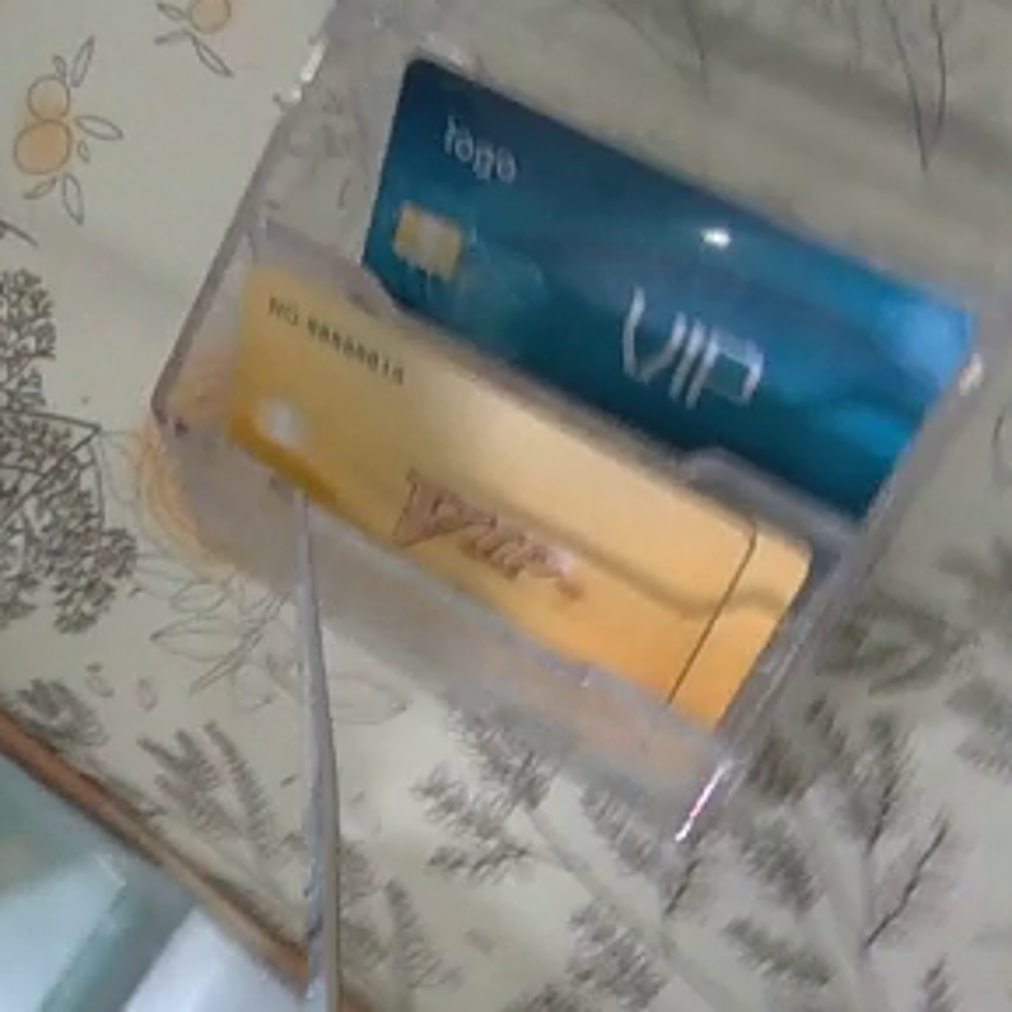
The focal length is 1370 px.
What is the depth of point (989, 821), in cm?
21.4
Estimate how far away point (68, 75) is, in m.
0.274
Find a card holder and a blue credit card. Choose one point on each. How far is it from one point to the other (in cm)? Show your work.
Card holder: at (600, 57), depth ≈ 24.2 cm
Blue credit card: at (663, 302), depth ≈ 19.1 cm
Gap across the image ≈ 5.4 cm
Depth gap = 24.2 - 19.1 = 5.1 cm
Total distance = sqrt(gap across the image^2 + depth gap^2) = sqrt(5.4^2 + 5.1^2) = 7.4 cm
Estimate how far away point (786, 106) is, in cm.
23.2
